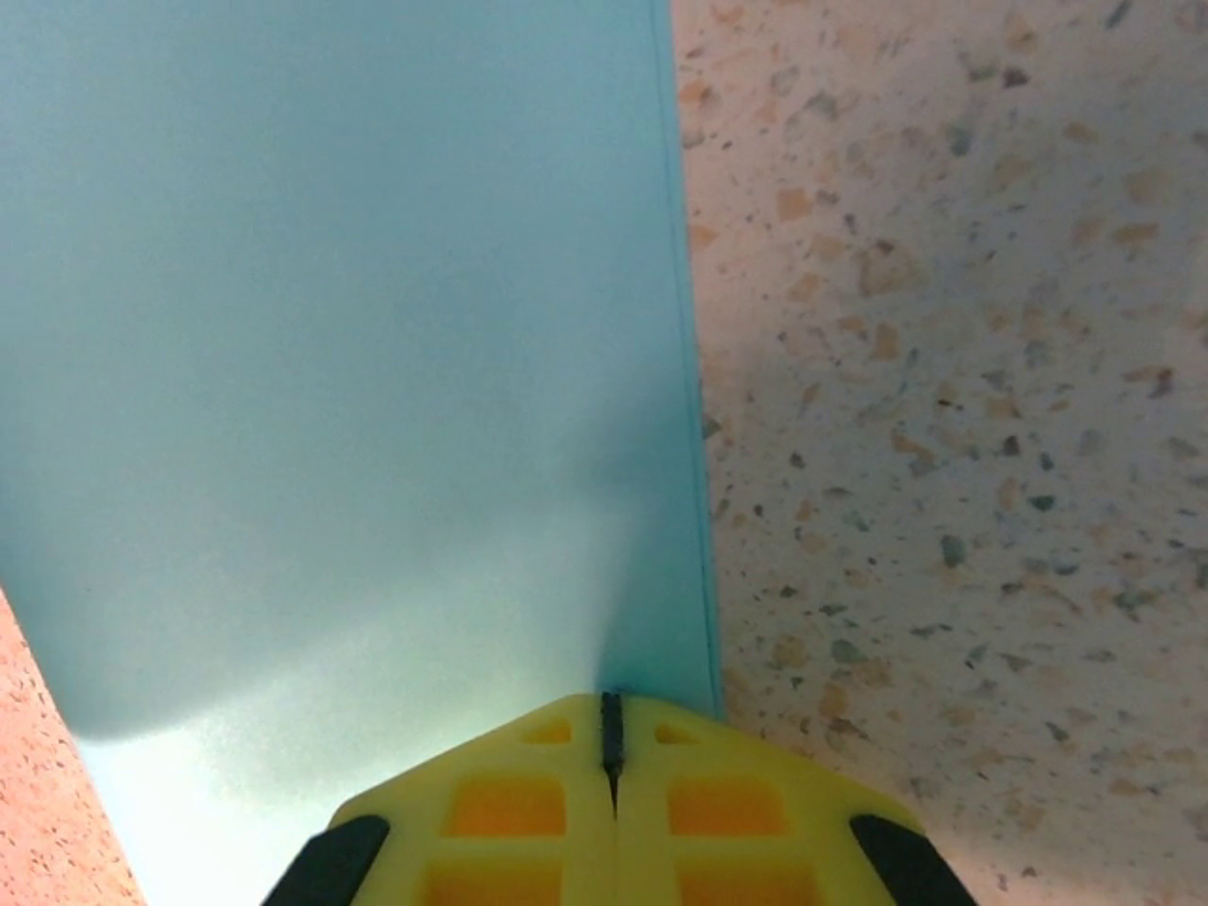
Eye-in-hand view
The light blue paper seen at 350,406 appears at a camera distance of 9.5 cm.
